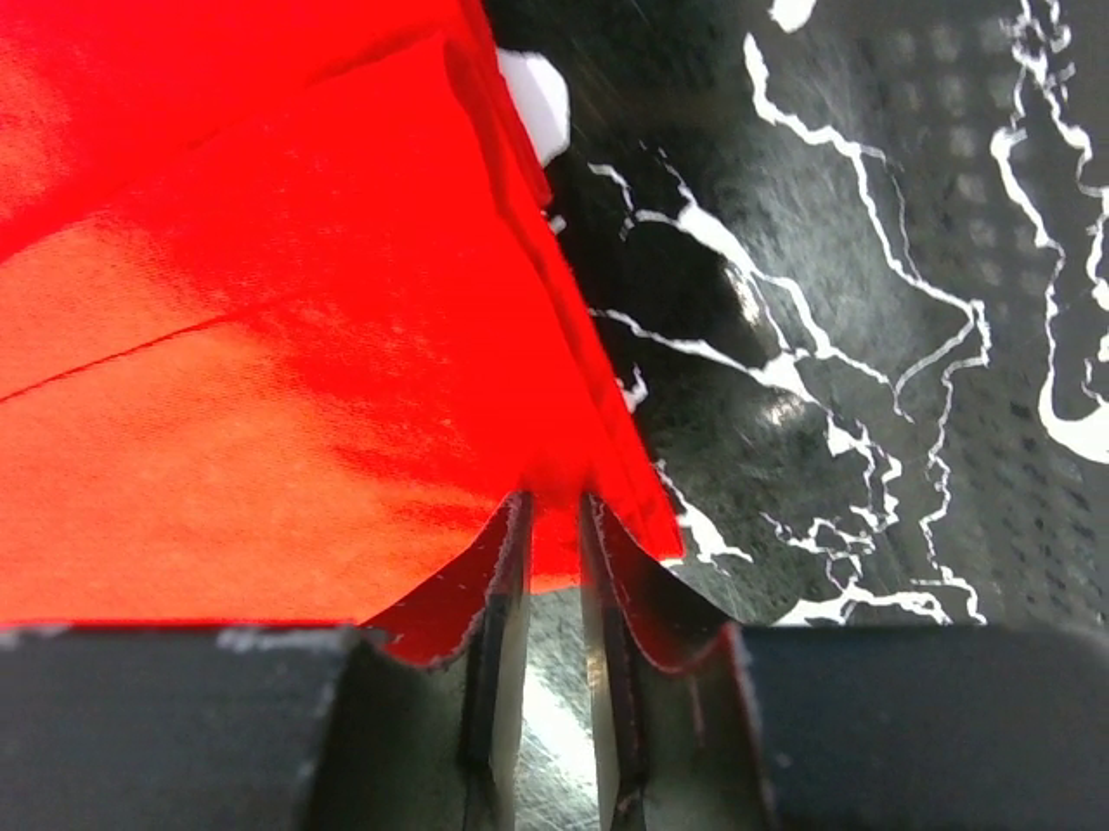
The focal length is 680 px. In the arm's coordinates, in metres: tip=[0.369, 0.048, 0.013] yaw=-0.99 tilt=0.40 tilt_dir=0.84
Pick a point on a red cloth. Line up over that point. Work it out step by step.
Red cloth: pixel (298, 336)
Going straight down, the gripper lands at: (553, 508)
Offset right in the image ≈ -0.049 m
Offset up in the image ≈ 0.040 m
Image right, in the arm's axes = (cos(yaw), sin(yaw)) = (cos(-0.99), sin(-0.99)) = (0.549, -0.836)
Image up, in the arm's axes = (-sin(yaw), cos(yaw)) = (0.836, 0.549)
Move = offset right · image right + offset up · image up = -0.049 · (0.549, -0.836) + 0.040 · (0.836, 0.549) = (0.007, 0.063) m
New position = tip + move = (0.369, 0.048) + (0.007, 0.063) = (0.376, 0.111) m
Length of the move = √(0.007² + 0.063²) = 0.063 m
Lined up to begin with (within 0.02 m)? 0.063 ≥ 0.02, so no
